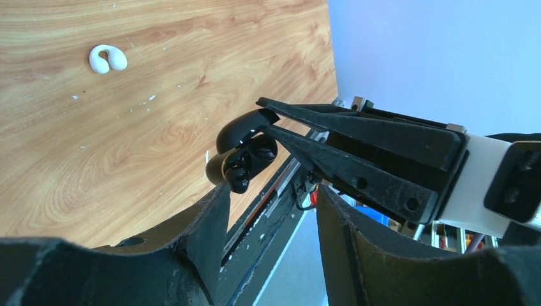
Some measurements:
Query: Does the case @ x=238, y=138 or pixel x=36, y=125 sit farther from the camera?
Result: pixel x=36, y=125
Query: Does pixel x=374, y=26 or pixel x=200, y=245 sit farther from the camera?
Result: pixel x=374, y=26
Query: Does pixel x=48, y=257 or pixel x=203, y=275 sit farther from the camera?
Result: pixel x=203, y=275
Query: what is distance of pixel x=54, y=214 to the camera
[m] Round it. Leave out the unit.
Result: 0.21
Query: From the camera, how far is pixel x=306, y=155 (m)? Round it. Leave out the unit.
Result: 0.19
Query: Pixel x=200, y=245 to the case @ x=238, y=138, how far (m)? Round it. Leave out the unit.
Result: 0.09
